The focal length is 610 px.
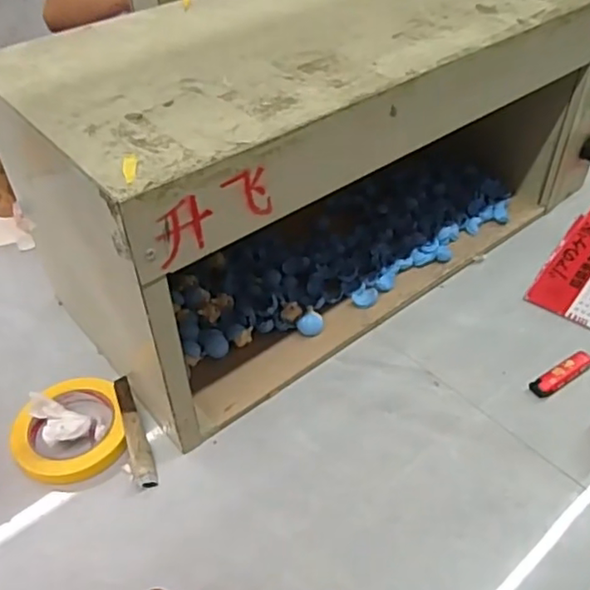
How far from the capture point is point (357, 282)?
0.693 meters

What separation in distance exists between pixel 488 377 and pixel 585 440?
0.106m

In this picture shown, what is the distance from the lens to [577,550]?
488mm

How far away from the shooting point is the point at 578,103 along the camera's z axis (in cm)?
71.5

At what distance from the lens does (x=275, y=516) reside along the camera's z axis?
51.4 cm

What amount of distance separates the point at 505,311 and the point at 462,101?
250 mm

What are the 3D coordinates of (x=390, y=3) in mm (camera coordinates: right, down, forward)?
(96, -291, 612)

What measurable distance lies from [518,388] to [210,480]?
0.316 m

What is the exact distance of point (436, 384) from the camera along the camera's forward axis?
2.001 feet

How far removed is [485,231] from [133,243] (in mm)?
503

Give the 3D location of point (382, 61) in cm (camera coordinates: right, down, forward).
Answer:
(7.4, -19.6, 51.2)

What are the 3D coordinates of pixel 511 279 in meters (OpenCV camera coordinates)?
(0.256, -0.018, 0.714)

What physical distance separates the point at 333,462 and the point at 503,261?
346 mm

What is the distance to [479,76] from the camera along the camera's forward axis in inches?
21.43

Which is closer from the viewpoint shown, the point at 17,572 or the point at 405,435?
the point at 17,572

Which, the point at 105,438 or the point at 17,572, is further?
the point at 105,438

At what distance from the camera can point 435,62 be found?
509 mm

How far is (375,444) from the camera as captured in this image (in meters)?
0.560

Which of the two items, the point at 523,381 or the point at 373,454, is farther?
the point at 523,381

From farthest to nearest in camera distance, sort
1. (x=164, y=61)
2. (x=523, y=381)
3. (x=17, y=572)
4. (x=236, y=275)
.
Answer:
(x=236, y=275)
(x=523, y=381)
(x=164, y=61)
(x=17, y=572)

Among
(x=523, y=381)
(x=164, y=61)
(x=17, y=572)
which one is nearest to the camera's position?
(x=17, y=572)

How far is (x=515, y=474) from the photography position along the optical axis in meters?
0.538

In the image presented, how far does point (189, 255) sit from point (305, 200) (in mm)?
109
